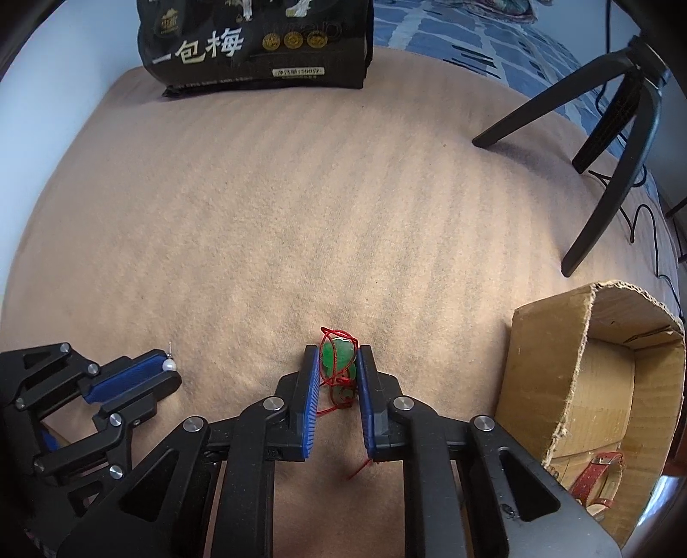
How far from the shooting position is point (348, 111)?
0.18 m

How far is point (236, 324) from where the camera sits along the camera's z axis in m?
0.13

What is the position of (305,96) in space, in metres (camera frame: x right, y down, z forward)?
(-0.028, -0.163, 0.185)

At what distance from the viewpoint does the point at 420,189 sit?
152 millimetres

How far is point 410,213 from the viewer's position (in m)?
0.15

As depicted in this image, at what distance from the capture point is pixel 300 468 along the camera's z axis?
10.9cm

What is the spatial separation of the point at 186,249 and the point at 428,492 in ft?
0.56

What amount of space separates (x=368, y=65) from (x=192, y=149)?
7.26 inches

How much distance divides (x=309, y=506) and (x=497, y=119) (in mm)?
323

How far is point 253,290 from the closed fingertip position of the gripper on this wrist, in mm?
58

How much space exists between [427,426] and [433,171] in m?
0.15

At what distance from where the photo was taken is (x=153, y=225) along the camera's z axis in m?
0.15

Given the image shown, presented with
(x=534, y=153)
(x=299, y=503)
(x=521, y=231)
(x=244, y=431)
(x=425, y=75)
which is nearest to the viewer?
(x=244, y=431)

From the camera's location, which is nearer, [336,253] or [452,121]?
[336,253]

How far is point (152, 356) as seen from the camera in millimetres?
119

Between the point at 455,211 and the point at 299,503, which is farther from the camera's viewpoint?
the point at 455,211

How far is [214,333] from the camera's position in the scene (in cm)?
13.1

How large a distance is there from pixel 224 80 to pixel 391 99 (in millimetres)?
161

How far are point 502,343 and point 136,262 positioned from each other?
9.44 inches

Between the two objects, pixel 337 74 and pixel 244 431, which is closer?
pixel 244 431

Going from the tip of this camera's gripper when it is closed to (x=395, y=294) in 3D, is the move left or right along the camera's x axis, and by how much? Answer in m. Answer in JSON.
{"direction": "right", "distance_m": 0.028}

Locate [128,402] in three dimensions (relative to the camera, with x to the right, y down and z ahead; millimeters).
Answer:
(-108, 60, 93)

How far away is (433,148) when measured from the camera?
163 mm

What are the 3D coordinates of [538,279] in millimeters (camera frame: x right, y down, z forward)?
(128, -4, 134)

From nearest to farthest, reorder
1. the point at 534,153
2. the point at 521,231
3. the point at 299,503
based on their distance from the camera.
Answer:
the point at 299,503 → the point at 521,231 → the point at 534,153

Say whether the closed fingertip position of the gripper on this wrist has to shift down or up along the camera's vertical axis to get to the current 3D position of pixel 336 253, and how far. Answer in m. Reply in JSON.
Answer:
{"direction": "up", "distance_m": 0.053}

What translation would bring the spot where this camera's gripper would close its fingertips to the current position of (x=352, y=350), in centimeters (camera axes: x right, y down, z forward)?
(0.6, -0.5, -0.5)
